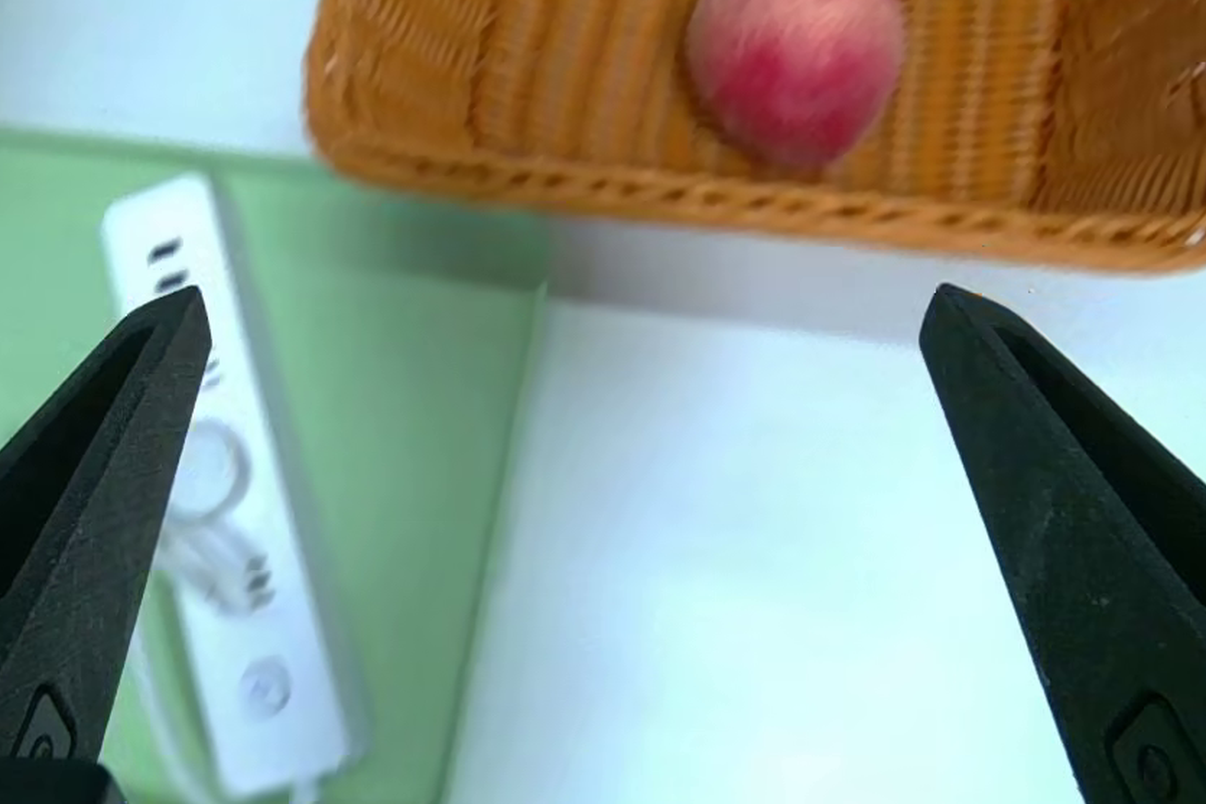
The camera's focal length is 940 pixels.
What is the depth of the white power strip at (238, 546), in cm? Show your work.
Physical size ≈ 23.6 cm
Opposite edges: (151, 190), (297, 784)
Apparent size = √((297 − 151)² + (784 − 190)²) = 612 px
Depth = focal length × physical size / apparent size = 940 × 23.6 / 612 = 36.2 cm
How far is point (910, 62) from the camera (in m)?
0.36
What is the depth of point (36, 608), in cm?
7.1
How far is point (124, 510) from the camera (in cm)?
9.1
